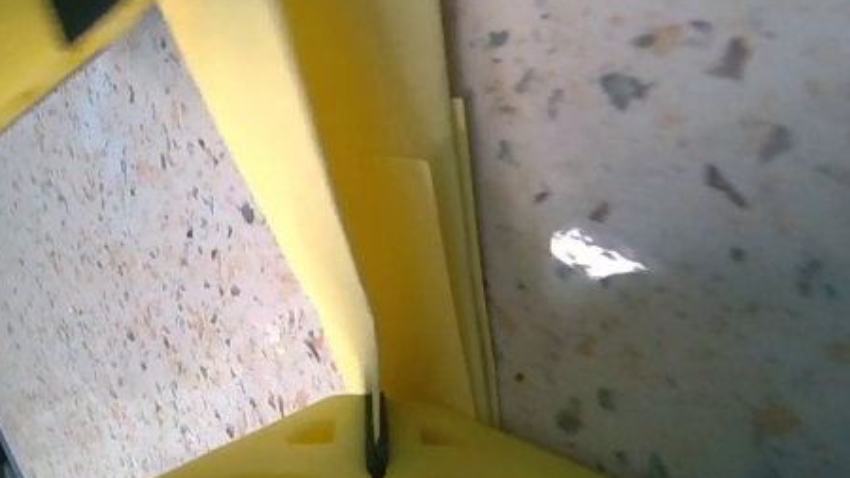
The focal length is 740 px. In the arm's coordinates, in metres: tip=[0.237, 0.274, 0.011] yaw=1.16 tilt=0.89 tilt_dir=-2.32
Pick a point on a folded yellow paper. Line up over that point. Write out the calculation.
Folded yellow paper: at (320, 23)
Going straight down, the gripper lands at: (411, 422)
Offset right in the picture ≈ -0.007 m
Offset up in the picture ≈ 0.051 m
Picture right, in the arm's axes = (cos(yaw), sin(yaw)) = (cos(1.16), sin(1.16)) = (0.399, 0.917)
Picture up, in the arm's axes = (-sin(yaw), cos(yaw)) = (-0.917, 0.399)
Move = offset right × picture right + offset up × picture up = -0.007 × (0.399, 0.917) + 0.051 × (-0.917, 0.399) = (-0.050, 0.014) m
Target = tip + move = (0.237, 0.274) + (-0.050, 0.014) = (0.187, 0.288) m
Distance to move = √((-0.050)² + 0.014²) = 0.052 m
Lined up to begin with (within 0.02 m)? 0.052 ≥ 0.02, so no
